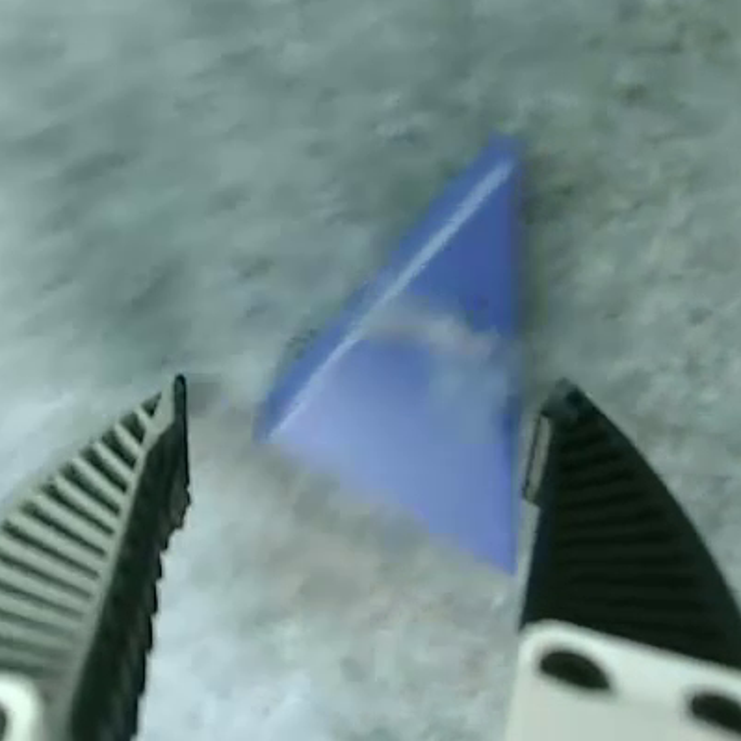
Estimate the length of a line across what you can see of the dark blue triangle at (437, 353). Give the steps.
True size: about 3.2 cm
Endpoints: (299, 351), (518, 355)
Size in pixels = sqrt((518 - 299)^2 + (355 - 351)^2) = 219 px
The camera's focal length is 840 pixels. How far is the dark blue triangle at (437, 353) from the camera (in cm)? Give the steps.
Distance from the camera = focal length * true size / size in pixels = 840 * 3.2 / 219 = 12.3 cm
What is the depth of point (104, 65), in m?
0.105
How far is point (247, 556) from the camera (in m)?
0.137
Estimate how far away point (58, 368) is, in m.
0.123
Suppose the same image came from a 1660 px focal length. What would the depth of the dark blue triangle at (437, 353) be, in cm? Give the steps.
Distance from the camera = focal length * true size / size in pixels = 1660 * 3.2 / 219 = 24.3 cm
